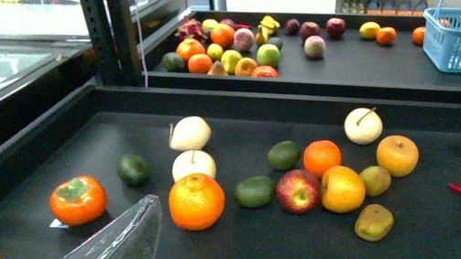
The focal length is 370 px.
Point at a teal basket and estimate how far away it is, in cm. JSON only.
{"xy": [459, 48], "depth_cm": 131.2}
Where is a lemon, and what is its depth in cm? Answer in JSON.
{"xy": [369, 29], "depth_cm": 169.6}
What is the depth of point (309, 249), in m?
0.615
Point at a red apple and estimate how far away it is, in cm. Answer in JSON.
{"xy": [298, 187], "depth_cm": 66.3}
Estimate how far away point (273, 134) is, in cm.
93.7
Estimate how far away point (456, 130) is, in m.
0.954
